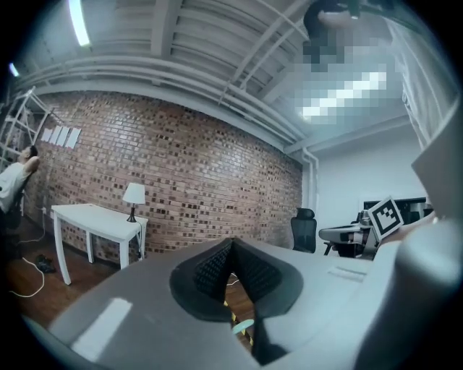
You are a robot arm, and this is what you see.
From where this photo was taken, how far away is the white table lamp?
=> 78.6 cm
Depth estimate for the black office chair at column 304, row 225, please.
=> 140.7 cm
